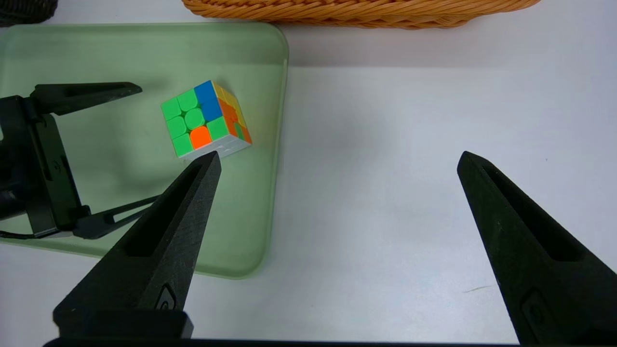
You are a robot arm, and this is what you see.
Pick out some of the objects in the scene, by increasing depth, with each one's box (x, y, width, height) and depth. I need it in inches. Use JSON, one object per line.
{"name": "rubik's cube", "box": [161, 80, 91, 80], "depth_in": 11.0}
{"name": "green plastic tray", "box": [0, 23, 288, 256], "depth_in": 14.1}

